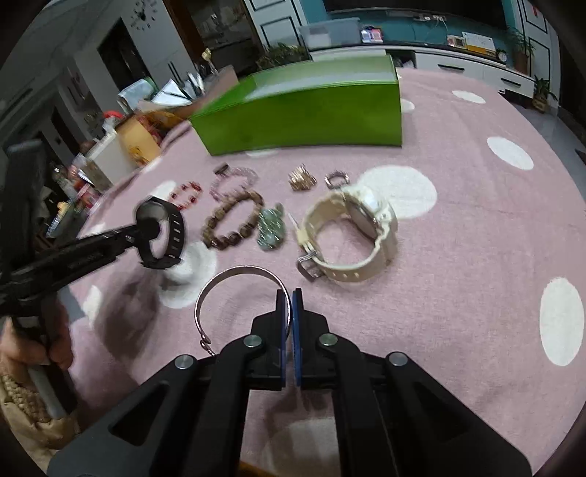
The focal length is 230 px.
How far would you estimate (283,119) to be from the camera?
9.18 inches

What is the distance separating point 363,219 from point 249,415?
0.142m

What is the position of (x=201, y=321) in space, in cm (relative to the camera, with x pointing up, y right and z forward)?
(-6.3, -6.7, 15.4)

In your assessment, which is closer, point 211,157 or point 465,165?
point 465,165

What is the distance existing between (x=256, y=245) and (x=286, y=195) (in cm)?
5.9

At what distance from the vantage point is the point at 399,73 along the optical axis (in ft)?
1.262

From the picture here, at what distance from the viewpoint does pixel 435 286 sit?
119mm

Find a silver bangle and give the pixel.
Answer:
[227, 289]

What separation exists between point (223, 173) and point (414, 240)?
234mm

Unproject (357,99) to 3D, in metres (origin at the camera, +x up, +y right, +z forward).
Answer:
(0.135, 0.067, 0.184)

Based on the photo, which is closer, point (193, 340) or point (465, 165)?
point (193, 340)

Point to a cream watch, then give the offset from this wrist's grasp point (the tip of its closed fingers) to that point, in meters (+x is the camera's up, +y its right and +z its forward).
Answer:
(348, 235), offset (0.039, 0.042, 0.034)

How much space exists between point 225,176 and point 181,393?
0.254 m

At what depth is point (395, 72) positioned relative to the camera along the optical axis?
0.174 metres

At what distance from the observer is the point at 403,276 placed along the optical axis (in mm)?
131

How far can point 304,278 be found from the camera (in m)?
0.153

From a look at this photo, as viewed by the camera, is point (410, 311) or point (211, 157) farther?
point (211, 157)

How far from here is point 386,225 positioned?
11.7 centimetres

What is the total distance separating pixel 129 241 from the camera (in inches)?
6.02
